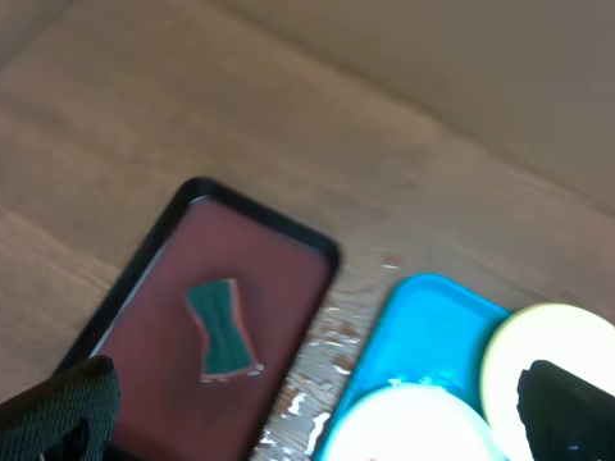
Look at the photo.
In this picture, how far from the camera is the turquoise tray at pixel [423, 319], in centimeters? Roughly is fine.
45 centimeters.
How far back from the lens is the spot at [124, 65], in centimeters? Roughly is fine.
52 centimeters.
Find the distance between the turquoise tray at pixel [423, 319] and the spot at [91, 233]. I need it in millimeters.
367 millimeters.
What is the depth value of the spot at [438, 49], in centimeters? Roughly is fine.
48 centimeters.
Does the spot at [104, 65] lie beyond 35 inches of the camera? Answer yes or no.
No.
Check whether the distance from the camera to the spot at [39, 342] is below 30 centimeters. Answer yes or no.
No.
